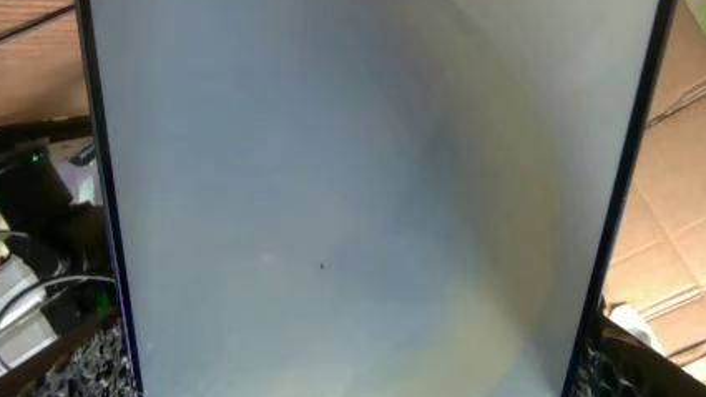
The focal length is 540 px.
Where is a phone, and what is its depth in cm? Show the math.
Position in the image: (377, 12)
Opposite edges: (97, 144), (637, 144)
Size in pixels = 637 - 97 = 540 px
True size ≈ 7.5 cm
Depth = focal length * true size / size in pixels = 540 * 7.5 / 540 = 7.5 cm
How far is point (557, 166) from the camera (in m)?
0.076
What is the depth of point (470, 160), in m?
0.076
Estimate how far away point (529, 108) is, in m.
0.073
